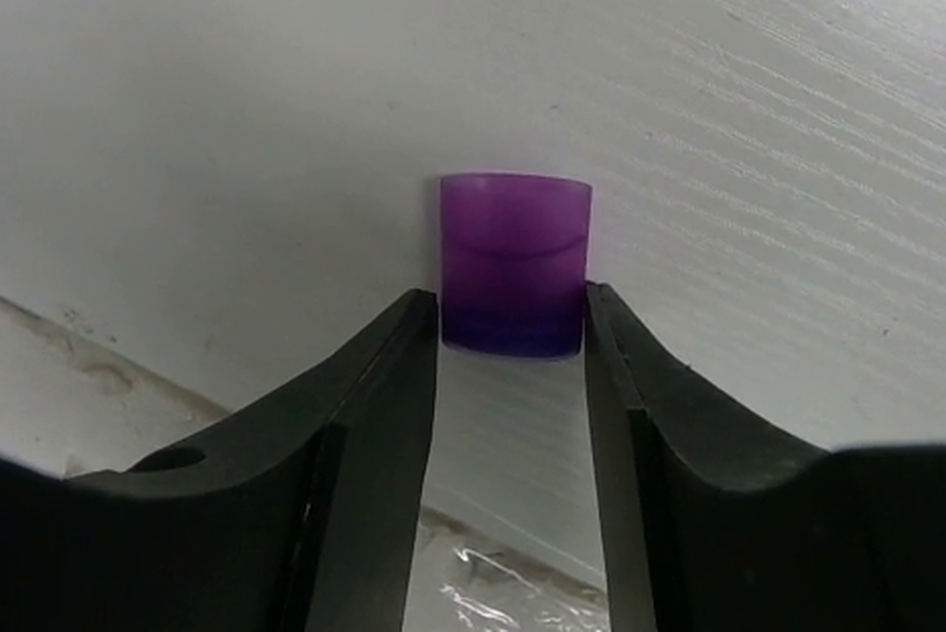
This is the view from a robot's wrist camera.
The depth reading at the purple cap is 14 cm.
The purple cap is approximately 3 cm in width.
